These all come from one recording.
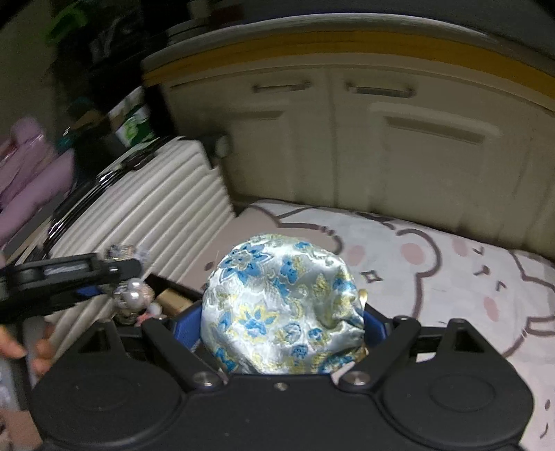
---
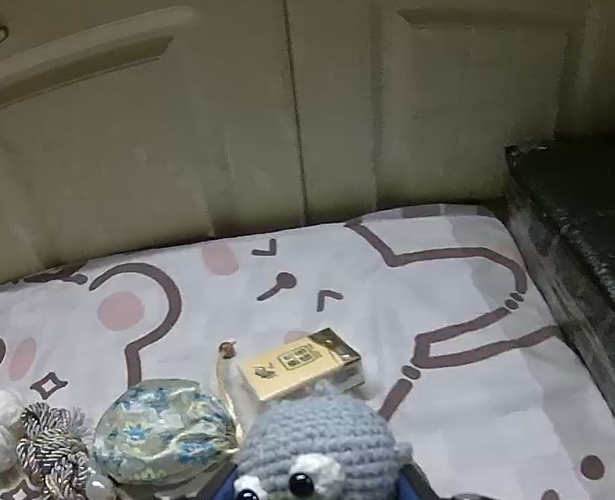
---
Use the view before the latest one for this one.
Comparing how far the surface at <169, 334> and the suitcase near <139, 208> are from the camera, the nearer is the surface at <169, 334>.
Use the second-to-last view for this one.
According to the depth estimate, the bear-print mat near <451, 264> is 37.9 cm from the camera.
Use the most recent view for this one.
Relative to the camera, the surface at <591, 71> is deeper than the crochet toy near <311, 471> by 31.6 cm.
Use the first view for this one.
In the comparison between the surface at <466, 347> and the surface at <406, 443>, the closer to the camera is the surface at <406, 443>.
